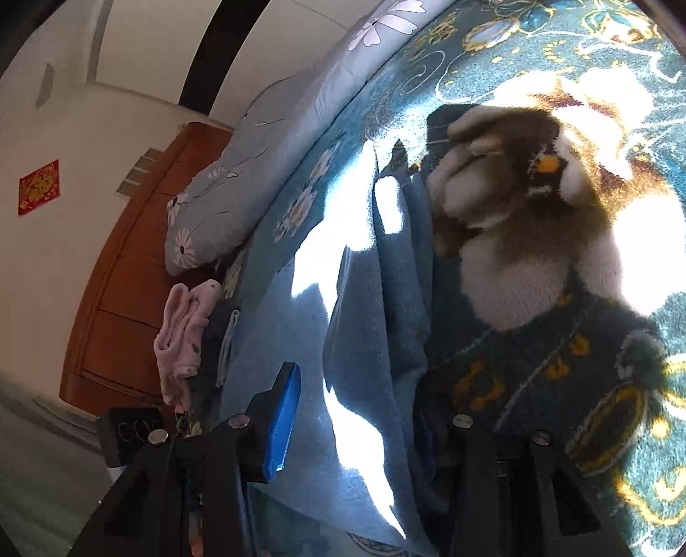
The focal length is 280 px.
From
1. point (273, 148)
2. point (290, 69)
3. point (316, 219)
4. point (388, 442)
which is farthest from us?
point (290, 69)

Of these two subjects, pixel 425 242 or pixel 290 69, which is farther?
pixel 290 69

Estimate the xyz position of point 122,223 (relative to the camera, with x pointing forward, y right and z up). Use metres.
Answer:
(0.990, -1.051, 0.285)

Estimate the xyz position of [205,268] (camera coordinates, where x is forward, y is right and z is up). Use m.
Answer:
(1.127, -0.611, 0.052)

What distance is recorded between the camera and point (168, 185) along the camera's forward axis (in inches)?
46.40

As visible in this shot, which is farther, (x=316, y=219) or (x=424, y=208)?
(x=316, y=219)

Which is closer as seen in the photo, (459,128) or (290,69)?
(459,128)

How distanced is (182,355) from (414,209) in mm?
451

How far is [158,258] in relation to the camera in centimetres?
101.5

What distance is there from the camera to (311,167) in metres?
0.482

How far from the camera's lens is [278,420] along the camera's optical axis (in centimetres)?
8.4

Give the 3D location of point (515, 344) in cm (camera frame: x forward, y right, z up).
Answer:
(8.4, 6.3, -2.3)

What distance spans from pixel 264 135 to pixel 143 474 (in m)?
1.138

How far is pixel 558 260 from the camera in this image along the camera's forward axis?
7.9cm

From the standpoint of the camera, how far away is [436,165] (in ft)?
0.540

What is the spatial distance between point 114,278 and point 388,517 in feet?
4.210

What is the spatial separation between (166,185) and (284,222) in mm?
1129

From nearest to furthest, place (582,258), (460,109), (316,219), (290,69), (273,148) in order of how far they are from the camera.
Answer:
1. (582,258)
2. (460,109)
3. (316,219)
4. (273,148)
5. (290,69)

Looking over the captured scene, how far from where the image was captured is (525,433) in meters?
0.067

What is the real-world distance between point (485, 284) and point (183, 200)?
1.149m

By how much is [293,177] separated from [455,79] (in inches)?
18.08

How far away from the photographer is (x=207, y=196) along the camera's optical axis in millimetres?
913

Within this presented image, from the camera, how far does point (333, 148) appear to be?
406 mm
